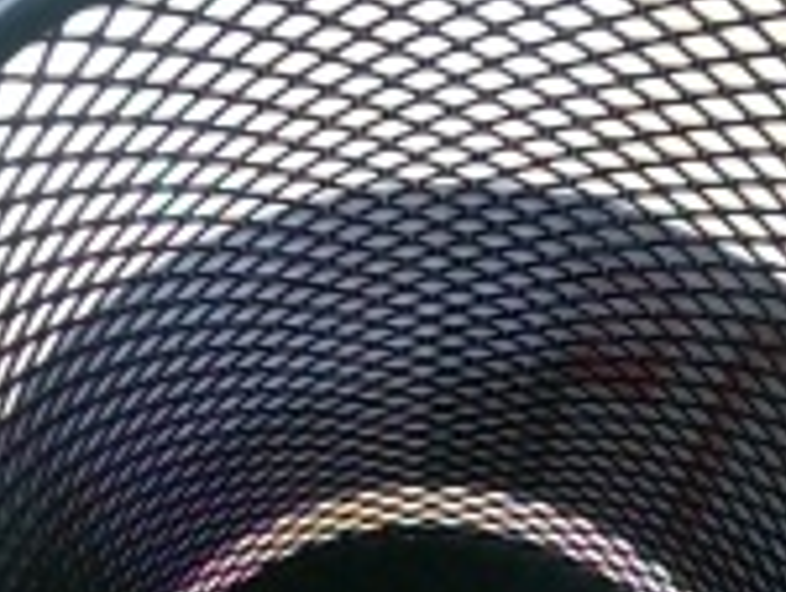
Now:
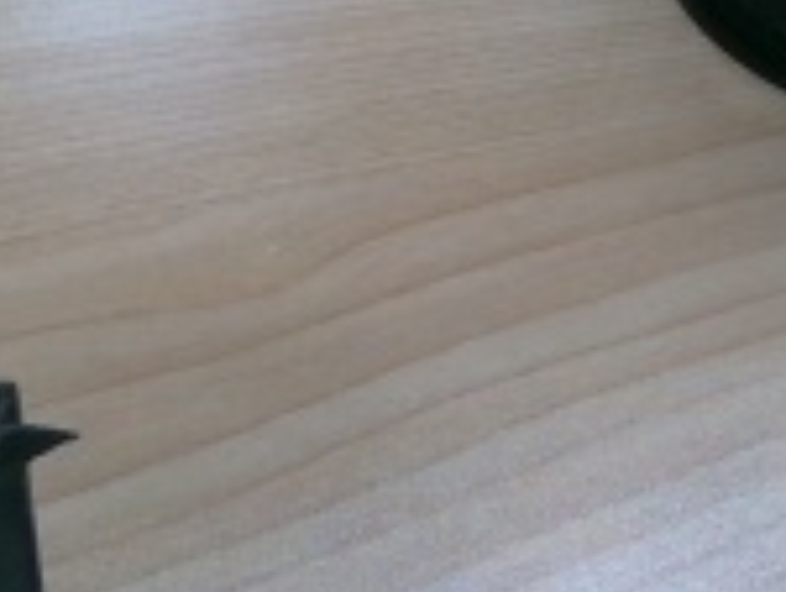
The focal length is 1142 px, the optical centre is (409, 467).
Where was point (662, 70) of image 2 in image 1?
out of view
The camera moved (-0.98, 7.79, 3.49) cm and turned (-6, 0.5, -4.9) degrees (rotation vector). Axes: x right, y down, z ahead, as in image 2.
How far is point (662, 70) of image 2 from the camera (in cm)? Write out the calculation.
Match in image 1: out of view, so can't triangulate
Estimated depth ≈ 19.7 cm
